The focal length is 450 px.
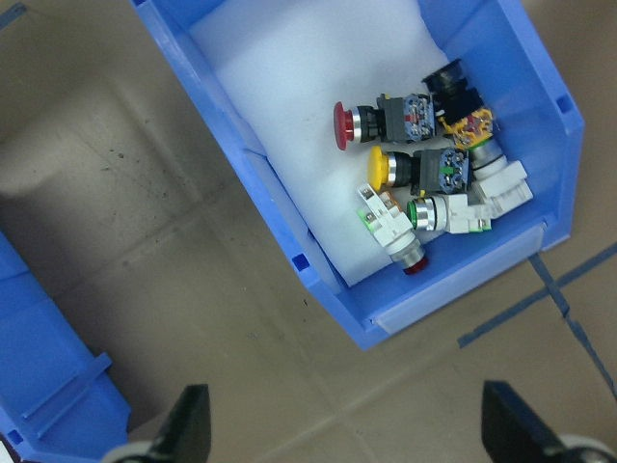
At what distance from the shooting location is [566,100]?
28.0cm

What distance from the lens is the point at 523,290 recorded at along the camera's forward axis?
1.387 feet

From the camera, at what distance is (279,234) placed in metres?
0.303

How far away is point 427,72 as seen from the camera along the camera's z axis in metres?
0.386

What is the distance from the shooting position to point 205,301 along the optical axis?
43.0 cm

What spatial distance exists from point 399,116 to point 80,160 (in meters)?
0.293

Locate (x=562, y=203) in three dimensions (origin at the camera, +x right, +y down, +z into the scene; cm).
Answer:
(18.1, -2.0, 32.3)

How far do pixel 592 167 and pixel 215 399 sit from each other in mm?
420

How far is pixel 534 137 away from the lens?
31.7 cm

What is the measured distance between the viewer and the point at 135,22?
15.74 inches

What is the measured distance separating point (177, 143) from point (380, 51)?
20.0 cm

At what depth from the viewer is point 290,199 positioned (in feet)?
1.311

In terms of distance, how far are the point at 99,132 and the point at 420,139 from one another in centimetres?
28.9

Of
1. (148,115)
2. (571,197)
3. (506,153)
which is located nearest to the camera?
(571,197)

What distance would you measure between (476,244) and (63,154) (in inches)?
14.86

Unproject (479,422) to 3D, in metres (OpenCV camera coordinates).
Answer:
(0.165, 0.189, 0.440)

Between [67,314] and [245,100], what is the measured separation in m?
0.269

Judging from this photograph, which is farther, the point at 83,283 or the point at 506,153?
the point at 83,283

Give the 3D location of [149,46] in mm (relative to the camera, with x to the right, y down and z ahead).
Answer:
(-147, -166, 402)

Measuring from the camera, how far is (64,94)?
0.408 m

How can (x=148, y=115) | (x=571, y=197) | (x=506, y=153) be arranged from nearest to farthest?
(x=571, y=197) → (x=506, y=153) → (x=148, y=115)

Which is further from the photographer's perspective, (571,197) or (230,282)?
(230,282)

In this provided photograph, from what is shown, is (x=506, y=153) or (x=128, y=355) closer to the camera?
(x=506, y=153)
